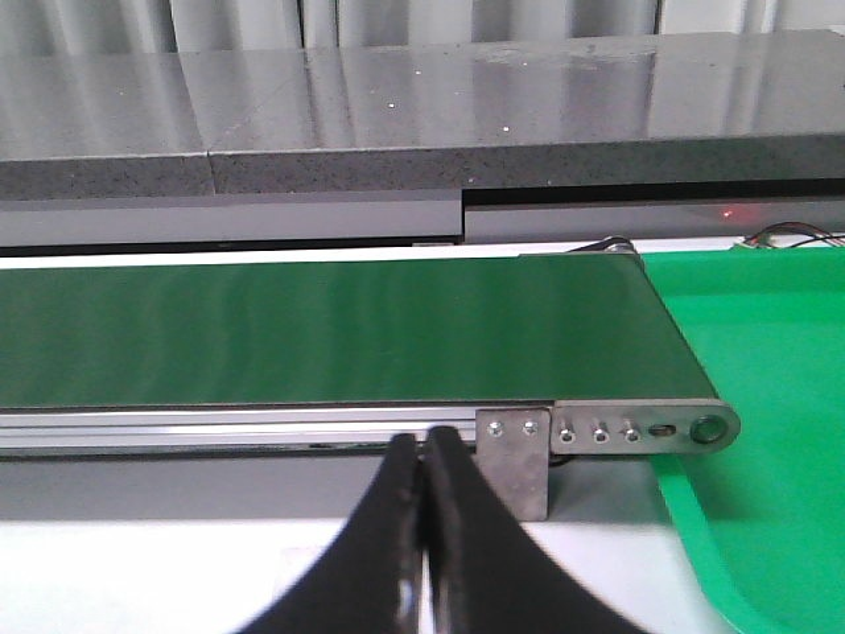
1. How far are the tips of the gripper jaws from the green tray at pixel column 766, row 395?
approximately 14 inches
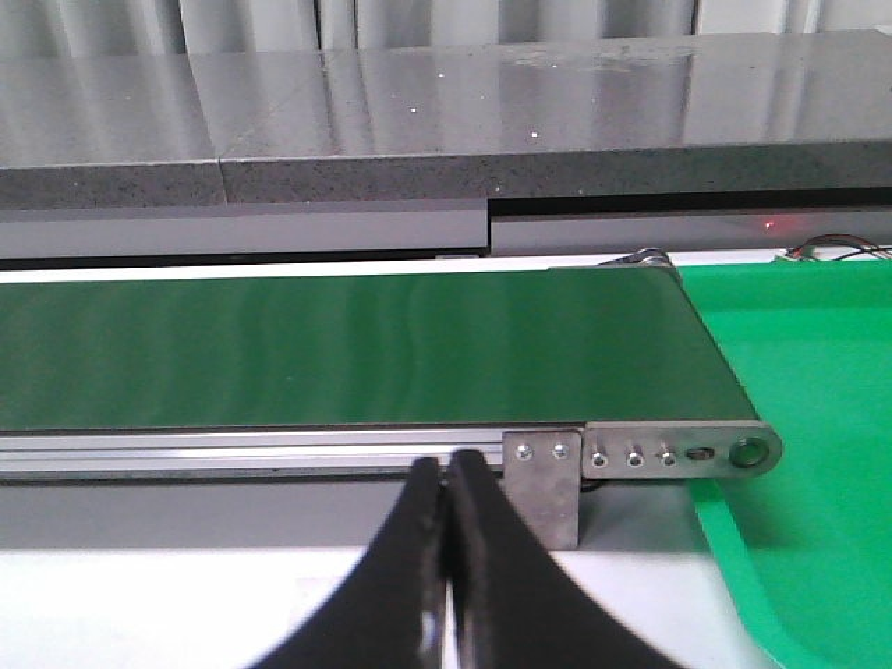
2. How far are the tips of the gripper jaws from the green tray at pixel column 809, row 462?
approximately 12 inches
